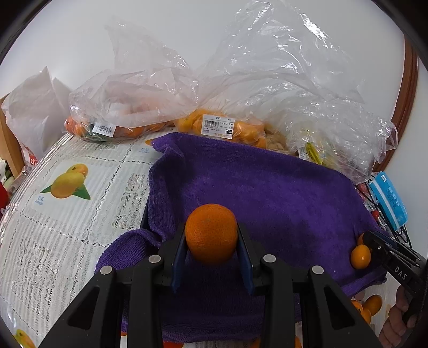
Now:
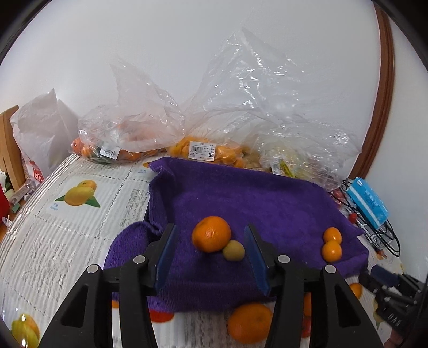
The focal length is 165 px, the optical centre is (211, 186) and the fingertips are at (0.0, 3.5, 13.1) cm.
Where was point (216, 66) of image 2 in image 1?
[239, 26]
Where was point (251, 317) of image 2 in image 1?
out of view
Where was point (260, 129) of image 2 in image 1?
[288, 105]
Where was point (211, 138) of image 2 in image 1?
[229, 111]
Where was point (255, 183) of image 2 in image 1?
[280, 168]
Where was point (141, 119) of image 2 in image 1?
[142, 86]
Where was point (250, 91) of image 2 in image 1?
[292, 53]
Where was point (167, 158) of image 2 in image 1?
[175, 134]
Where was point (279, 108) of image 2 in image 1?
[330, 79]
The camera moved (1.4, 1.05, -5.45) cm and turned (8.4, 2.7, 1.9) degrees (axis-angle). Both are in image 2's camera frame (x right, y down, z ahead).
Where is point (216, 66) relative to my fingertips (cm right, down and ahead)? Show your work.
In image 1: (239, 26)
Lens distortion: too large to triangulate
Depth ≈ 20.4 cm
Right of the camera ≈ 0.8 cm
Down from the camera ≈ -18.3 cm
From the fingertips = (right, down, depth) − fingertips = (0.8, -18.3, 20.4) − (0.0, 3.5, 13.1) = (0.8, -21.8, 7.3) cm
Between the fingers? no
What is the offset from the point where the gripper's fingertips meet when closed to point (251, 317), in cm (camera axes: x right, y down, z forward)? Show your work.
In image 1: out of view, so can't triangulate
Depth ≈ 10.0 cm
Right of the camera ≈ 3.3 cm
Down from the camera ≈ 10.8 cm
From the fingertips = (right, down, depth) − fingertips = (3.3, 10.8, 10.0) − (0.0, 3.5, 13.1) = (3.3, 7.3, -3.1) cm
Between the fingers? no
